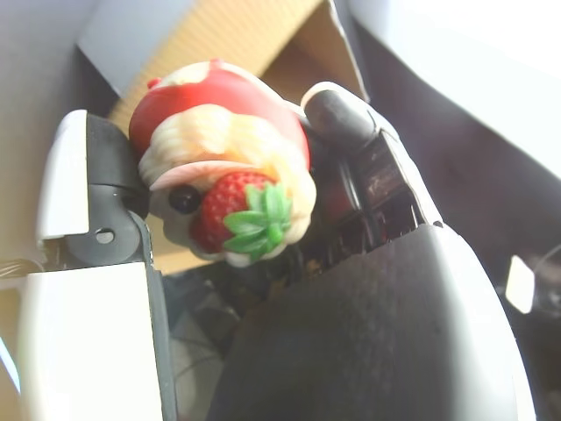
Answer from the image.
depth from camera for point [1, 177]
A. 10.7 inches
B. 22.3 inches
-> A
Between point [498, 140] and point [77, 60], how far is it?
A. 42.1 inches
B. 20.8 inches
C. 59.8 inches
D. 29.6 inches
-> B
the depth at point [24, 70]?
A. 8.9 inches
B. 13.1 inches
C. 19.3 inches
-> A
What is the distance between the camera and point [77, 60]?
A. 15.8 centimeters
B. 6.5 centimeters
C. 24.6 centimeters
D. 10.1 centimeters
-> C
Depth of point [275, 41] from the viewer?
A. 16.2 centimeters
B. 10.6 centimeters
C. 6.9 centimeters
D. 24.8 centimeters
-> A
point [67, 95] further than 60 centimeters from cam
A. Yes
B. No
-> B
